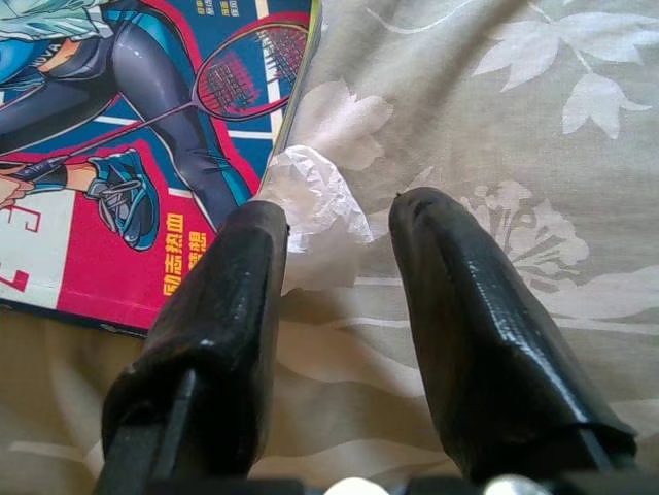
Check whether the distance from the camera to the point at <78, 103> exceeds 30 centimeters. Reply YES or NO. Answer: NO.
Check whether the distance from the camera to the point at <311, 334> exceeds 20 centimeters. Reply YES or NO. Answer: NO.
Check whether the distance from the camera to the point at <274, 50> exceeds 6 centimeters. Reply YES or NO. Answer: YES.
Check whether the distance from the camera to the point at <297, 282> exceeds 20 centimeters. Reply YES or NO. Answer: NO.
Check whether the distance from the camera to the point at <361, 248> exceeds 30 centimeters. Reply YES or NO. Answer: NO.
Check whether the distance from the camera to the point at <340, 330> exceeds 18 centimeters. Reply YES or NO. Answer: NO.
